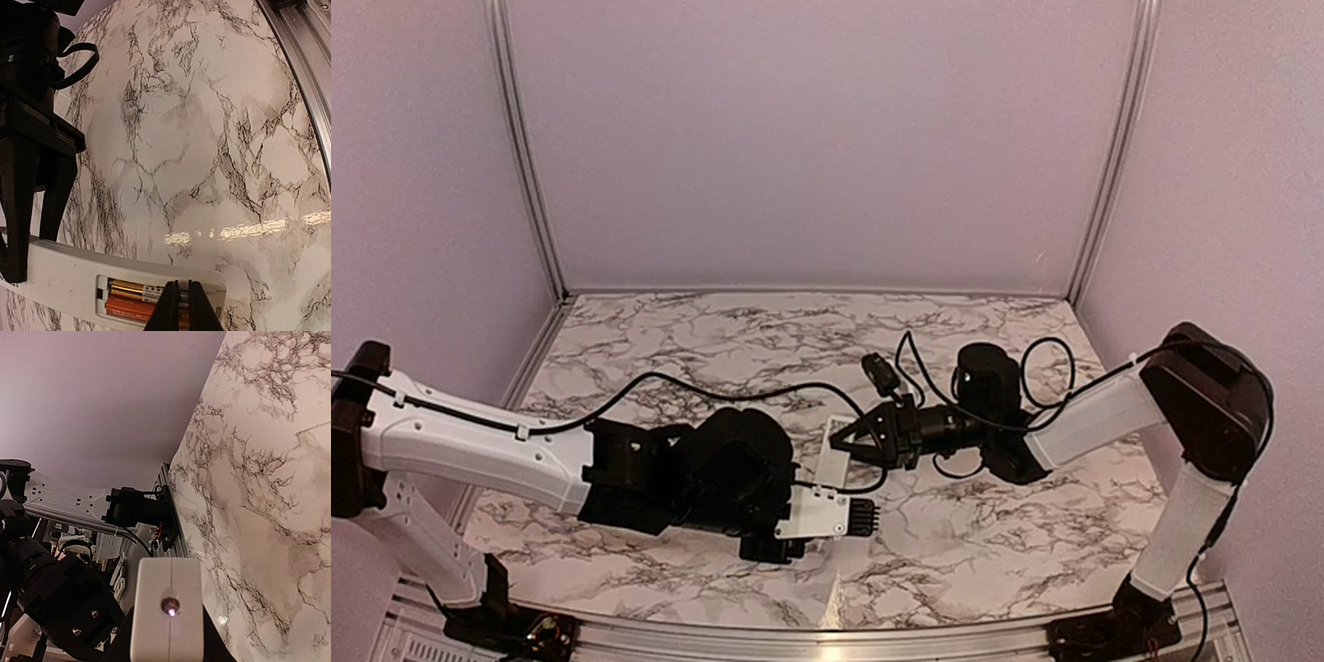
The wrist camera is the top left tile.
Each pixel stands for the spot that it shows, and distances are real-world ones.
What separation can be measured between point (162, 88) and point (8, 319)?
2.041 ft

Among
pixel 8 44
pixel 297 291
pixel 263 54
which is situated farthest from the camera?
pixel 263 54

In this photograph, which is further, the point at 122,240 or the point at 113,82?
the point at 113,82

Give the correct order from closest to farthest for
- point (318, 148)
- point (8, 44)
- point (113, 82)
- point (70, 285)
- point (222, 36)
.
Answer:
point (70, 285), point (8, 44), point (318, 148), point (222, 36), point (113, 82)

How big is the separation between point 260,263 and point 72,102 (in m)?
0.40

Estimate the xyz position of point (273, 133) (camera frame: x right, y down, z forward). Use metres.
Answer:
(0.102, -0.031, 0.204)

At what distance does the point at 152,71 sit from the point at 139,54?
0.183 feet

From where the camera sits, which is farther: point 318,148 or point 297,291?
point 318,148

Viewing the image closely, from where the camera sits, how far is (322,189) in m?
0.17

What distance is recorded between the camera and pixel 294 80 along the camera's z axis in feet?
0.67

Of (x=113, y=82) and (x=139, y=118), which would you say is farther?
(x=113, y=82)

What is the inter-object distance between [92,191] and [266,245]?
0.23 m

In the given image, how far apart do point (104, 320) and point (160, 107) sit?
9.56 inches

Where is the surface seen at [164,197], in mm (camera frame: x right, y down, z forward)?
(-2, 35, 250)

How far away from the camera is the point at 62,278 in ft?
0.33

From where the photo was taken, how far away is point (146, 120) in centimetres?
29.2

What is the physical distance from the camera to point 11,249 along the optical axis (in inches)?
4.00

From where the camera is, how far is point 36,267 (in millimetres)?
105

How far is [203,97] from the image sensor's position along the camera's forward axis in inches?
10.09

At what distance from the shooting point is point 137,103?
1.017 ft

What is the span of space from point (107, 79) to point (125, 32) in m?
0.11

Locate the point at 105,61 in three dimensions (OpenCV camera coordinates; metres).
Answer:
(-0.111, -0.189, 0.388)

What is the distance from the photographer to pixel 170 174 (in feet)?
0.83
